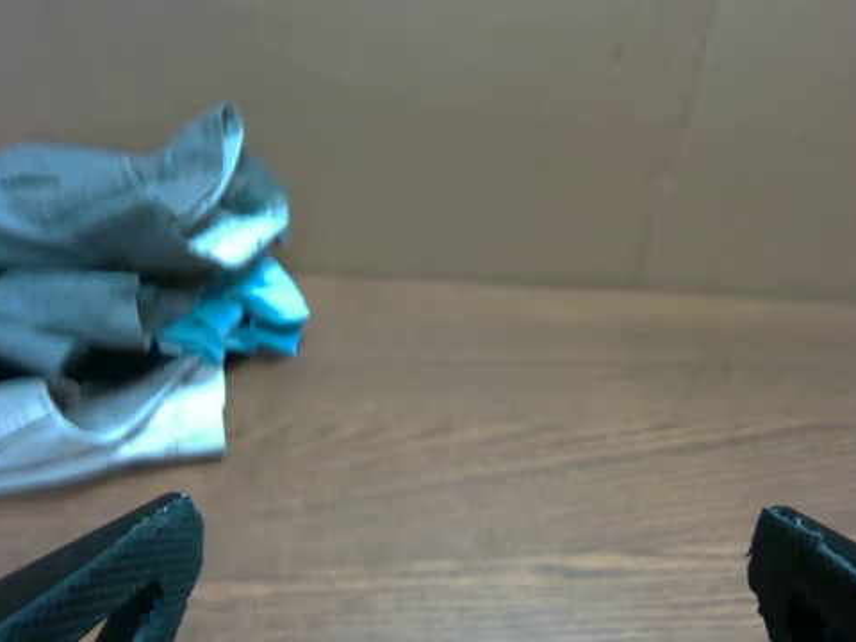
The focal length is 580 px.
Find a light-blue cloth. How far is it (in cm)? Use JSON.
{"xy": [246, 320], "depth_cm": 44.3}
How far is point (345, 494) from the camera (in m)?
0.355
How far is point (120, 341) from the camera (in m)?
0.305
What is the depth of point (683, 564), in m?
0.347
